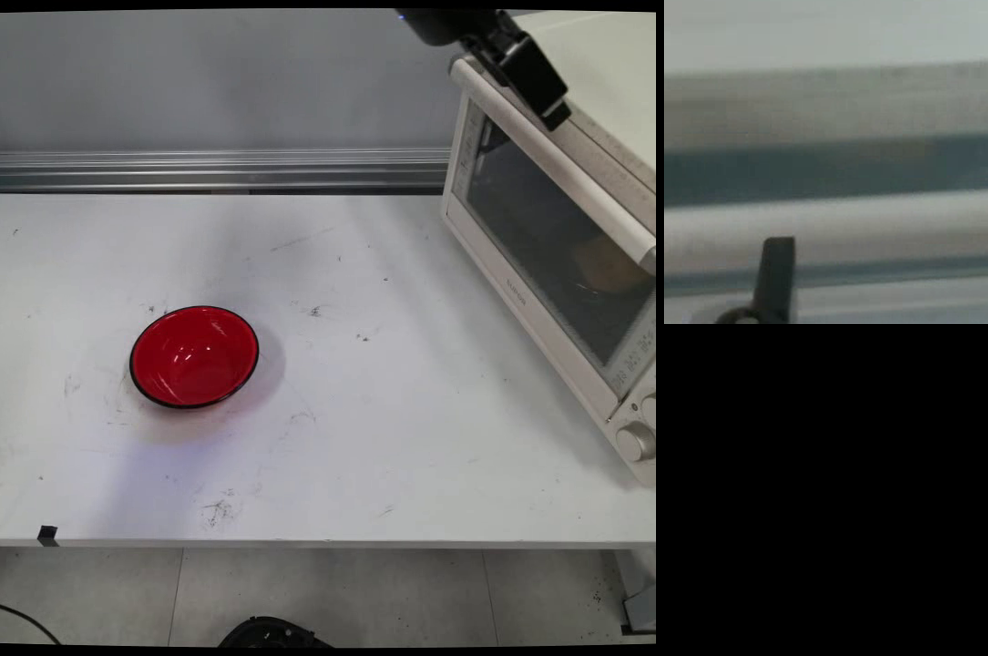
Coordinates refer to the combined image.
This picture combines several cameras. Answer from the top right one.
1. How much extra distance from the camera does the surface at (666, 305) have compared with the surface at (740, 95)? Roughly is fine.
about 0.21 m
2. How far away does the surface at (779, 72) sit from the point where this was shot? Roughly is fine.
about 0.27 m
3. Tell me the distance between the satin metal handle at (850, 220) and the surface at (907, 105). Roughly is fine.
about 0.05 m
4. What's the distance to the satin metal handle at (850, 220) from the camera position? Roughly is fine.
about 0.27 m
5. Straight-line distance, the surface at (887, 138) to the surface at (740, 95)? Roughly is fine.
about 0.06 m
6. What's the depth to the surface at (887, 138)? Roughly is fine.
about 0.31 m
7. Range to the surface at (907, 105)? Roughly is fine.
about 0.29 m
8. Give the depth of the surface at (803, 243) relative to the camera. Roughly is fine.
about 0.27 m
